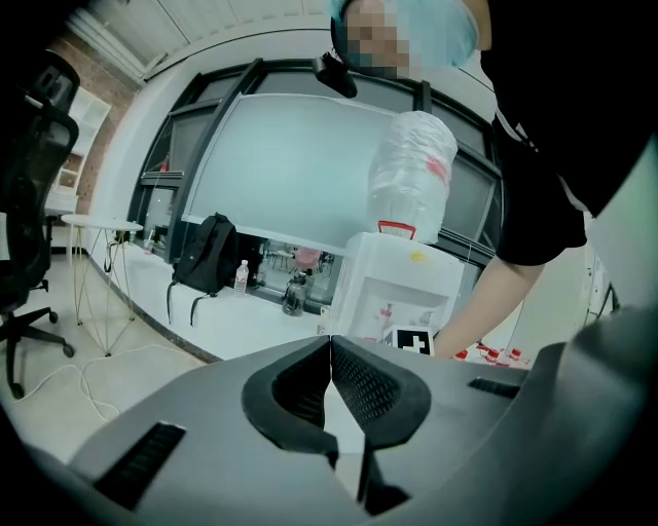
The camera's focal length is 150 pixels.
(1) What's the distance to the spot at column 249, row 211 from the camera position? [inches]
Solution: I'd estimate 35.2 in.
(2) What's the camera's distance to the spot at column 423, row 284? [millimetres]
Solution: The camera is 379 mm from the spot at column 423, row 284.
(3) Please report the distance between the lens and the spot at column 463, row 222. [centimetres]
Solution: Its depth is about 90.0 cm.
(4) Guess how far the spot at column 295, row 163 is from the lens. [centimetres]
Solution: I'd say 88.7 cm.
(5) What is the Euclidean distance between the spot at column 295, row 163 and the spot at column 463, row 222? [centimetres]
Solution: They're about 123.4 cm apart.
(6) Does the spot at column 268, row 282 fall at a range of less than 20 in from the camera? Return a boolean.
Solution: False
